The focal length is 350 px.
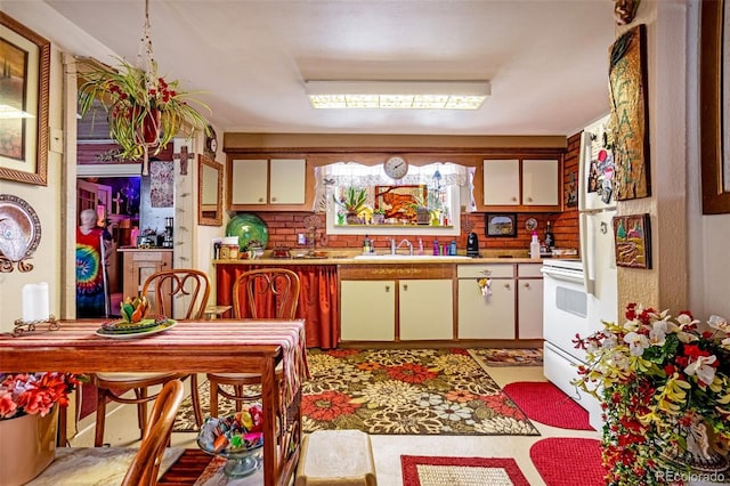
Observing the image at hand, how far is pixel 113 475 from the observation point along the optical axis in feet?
4.34

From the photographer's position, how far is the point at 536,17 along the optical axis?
6.32 ft

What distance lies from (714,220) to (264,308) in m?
3.38

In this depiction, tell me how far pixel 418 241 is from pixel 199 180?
2.44 meters

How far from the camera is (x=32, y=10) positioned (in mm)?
1759

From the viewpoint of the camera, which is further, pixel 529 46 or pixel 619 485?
pixel 529 46

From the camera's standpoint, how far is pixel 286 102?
3.08 meters

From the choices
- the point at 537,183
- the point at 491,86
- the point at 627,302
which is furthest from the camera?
the point at 537,183

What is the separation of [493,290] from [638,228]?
2.39m

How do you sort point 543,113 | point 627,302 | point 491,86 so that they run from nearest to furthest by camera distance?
1. point 627,302
2. point 491,86
3. point 543,113

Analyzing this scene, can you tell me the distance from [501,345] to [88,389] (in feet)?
12.2

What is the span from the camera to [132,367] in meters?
1.29

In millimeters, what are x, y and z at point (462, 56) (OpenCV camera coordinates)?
(645, -1234, 2336)

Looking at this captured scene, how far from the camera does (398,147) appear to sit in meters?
3.98

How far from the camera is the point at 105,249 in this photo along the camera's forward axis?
470 centimetres

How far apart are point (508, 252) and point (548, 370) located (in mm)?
1671

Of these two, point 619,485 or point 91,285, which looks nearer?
point 619,485

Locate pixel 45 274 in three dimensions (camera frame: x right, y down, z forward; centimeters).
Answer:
(-164, 16, 181)

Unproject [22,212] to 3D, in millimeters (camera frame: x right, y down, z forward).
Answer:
(-1630, -144, 1679)

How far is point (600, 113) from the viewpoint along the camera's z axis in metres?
3.36

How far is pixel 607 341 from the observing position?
1214 mm

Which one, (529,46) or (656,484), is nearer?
(656,484)

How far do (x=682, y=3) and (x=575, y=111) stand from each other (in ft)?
7.22
